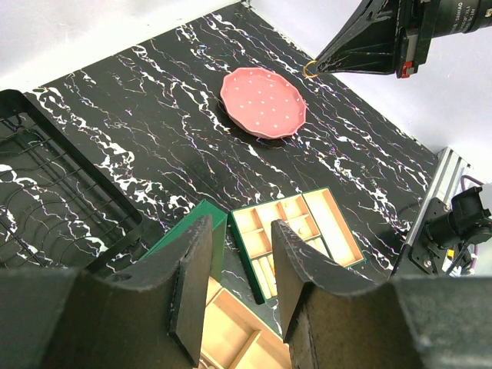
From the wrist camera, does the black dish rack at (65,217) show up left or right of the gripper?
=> left
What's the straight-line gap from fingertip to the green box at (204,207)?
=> approx. 5.2 inches
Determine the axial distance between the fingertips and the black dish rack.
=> approx. 6.6 inches
